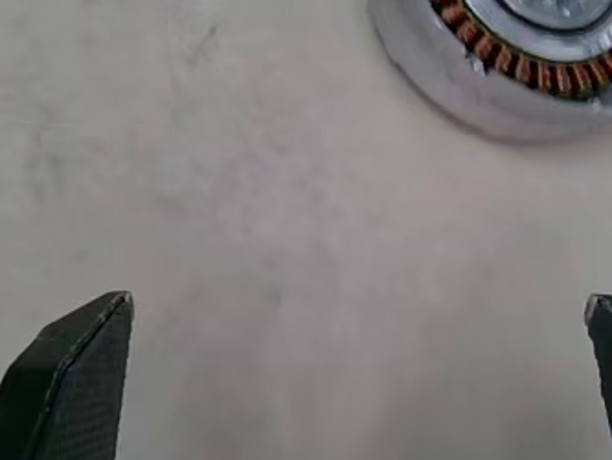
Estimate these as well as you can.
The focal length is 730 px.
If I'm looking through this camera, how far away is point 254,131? 18.3 cm
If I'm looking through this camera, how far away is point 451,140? 19.9 cm
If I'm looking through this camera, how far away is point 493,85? 17.9 cm
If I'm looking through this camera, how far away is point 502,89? 17.9 cm
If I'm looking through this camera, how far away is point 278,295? 17.4 cm
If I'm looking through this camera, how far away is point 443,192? 19.4 cm
